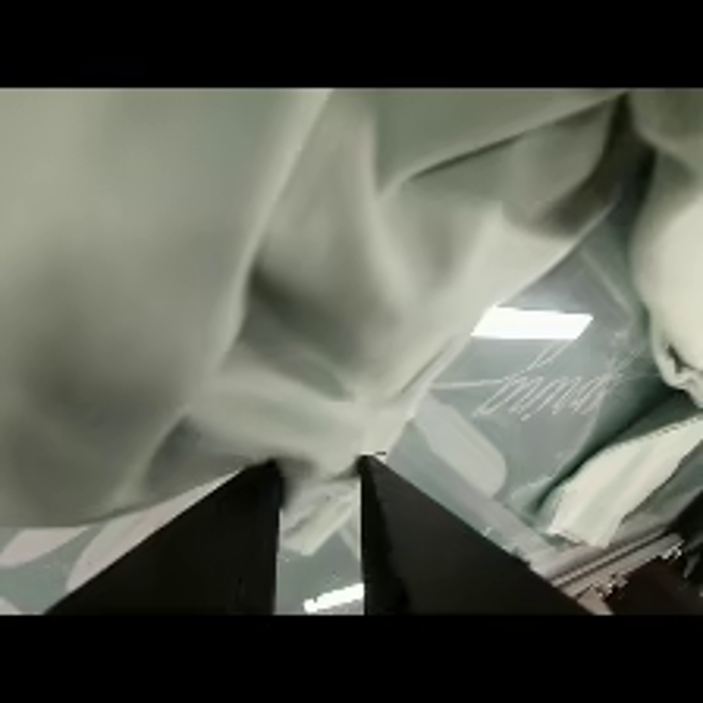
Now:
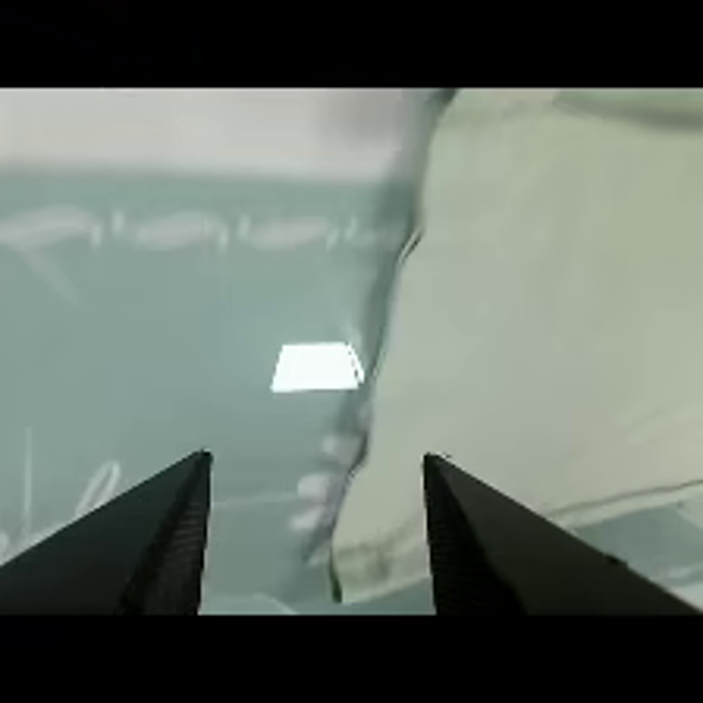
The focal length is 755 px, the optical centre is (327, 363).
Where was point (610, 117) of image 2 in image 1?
out of view
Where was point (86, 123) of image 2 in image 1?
out of view
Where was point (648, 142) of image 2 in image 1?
out of view
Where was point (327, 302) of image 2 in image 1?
out of view
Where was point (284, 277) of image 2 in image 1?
out of view
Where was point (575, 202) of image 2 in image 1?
out of view
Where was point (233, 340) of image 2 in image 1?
out of view
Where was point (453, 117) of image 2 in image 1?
out of view
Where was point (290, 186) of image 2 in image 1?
out of view
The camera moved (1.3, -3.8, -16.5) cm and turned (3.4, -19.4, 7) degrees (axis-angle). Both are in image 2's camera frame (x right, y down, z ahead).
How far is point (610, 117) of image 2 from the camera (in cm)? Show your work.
In image 1: out of view, so can't triangulate
Depth ≈ 24.8 cm
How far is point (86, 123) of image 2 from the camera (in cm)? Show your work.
In image 1: out of view, so can't triangulate
Depth ≈ 18.5 cm
